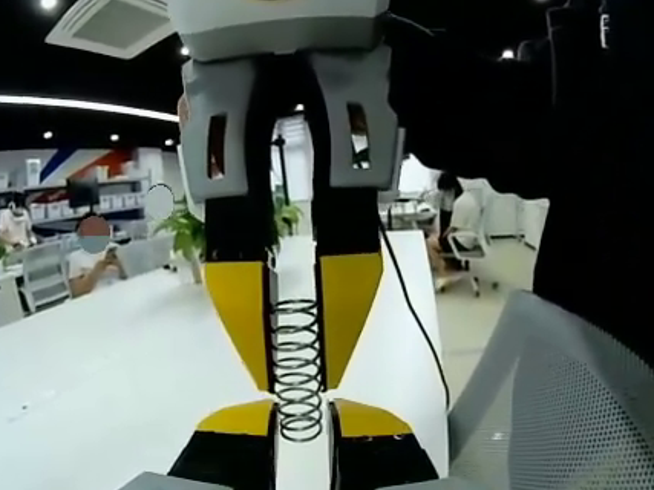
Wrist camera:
1. Estimate the distance between the camera and the surface at (408,258).
A: 120.5 cm B: 248.7 cm C: 513.5 cm
A
2. Estimate the distance between the camera and the surface at (490,409).
A: 11.2 cm B: 17.2 cm C: 26.4 cm
C
3. Estimate the distance between the camera and the surface at (35,259).
A: 919.9 cm B: 204.4 cm C: 96.4 cm D: 433.6 cm
B
4. Estimate the distance between the camera and the surface at (222,454).
A: 4.4 cm B: 6.6 cm
B
5. Estimate the distance between the camera and the surface at (535,480).
A: 15.6 cm B: 10.3 cm
A
6. Estimate the distance between the camera and the surface at (379,144).
A: 51.5 cm B: 23.9 cm C: 11.1 cm
C
7. If you measured straight from the surface at (490,409) to the surface at (535,480) with a ruler, what would you get?
A: 7.4 cm B: 10.9 cm
B
8. Please verify whether the lens is less than 120 cm from the surface at (86,84).
A: No B: Yes
A
